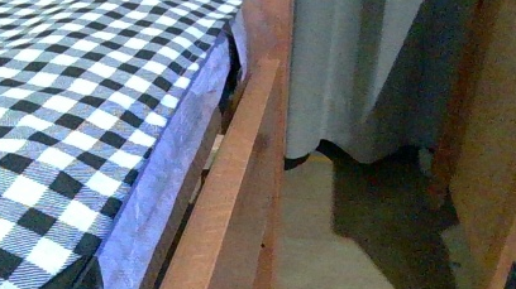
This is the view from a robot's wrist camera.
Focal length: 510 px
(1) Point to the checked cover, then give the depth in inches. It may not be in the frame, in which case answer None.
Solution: (5,114), 7.8 inches
